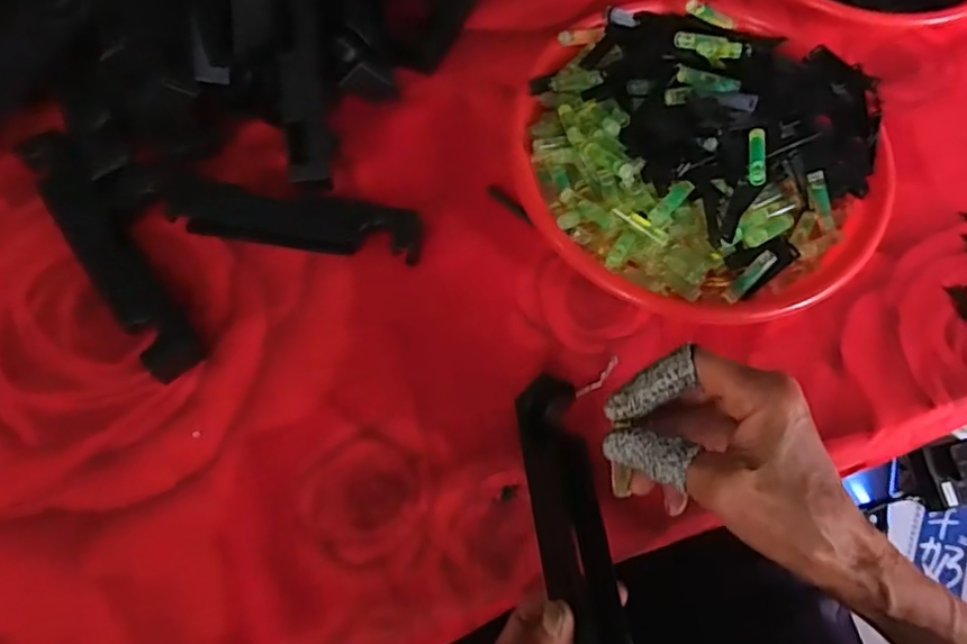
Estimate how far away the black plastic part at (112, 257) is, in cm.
43.4
